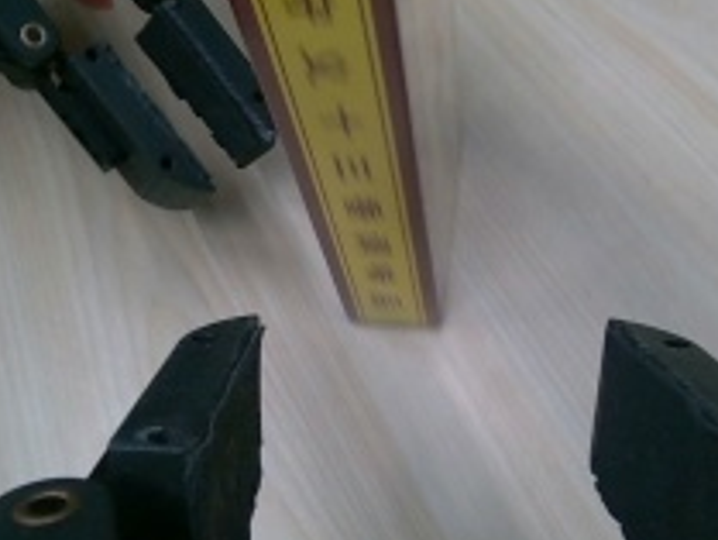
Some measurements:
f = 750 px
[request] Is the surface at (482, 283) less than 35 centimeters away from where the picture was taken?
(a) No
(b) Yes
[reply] (b)
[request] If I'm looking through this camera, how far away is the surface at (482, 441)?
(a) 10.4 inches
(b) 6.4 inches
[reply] (b)
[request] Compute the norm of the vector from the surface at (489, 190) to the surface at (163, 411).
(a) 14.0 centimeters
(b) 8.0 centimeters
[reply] (a)
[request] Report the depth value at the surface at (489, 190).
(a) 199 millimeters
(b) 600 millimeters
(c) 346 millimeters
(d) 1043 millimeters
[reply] (a)
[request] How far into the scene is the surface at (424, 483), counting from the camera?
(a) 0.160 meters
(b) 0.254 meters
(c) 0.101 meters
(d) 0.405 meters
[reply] (a)
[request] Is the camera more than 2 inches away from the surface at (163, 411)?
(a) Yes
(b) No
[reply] (a)
